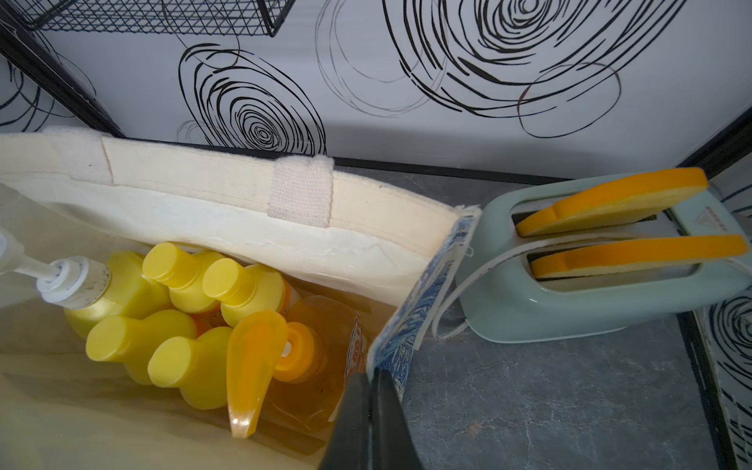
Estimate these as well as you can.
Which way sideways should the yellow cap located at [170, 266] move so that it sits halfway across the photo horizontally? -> right
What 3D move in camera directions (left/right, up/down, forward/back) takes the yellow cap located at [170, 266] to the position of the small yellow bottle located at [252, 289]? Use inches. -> right by 2.3 inches, then down by 0.7 inches, then forward by 0.2 inches
